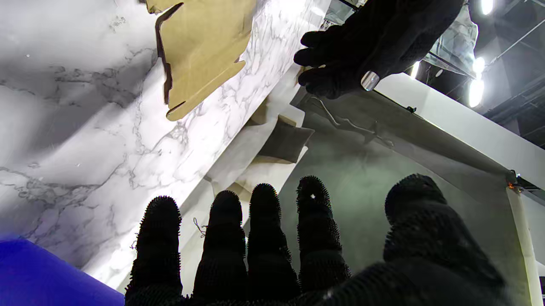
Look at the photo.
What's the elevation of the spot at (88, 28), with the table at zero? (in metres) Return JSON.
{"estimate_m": 0.000}

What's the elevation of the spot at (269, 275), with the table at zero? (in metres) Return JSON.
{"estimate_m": 0.151}

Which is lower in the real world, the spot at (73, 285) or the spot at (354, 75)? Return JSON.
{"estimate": "spot at (73, 285)"}

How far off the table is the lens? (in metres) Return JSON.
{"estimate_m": 0.132}

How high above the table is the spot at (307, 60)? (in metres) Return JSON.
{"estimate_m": 0.096}

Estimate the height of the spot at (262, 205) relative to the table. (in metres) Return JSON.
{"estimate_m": 0.135}

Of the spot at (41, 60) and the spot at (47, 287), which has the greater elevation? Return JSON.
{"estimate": "spot at (47, 287)"}

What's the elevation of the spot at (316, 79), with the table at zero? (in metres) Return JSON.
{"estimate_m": 0.118}

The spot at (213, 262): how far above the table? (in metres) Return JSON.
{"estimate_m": 0.129}

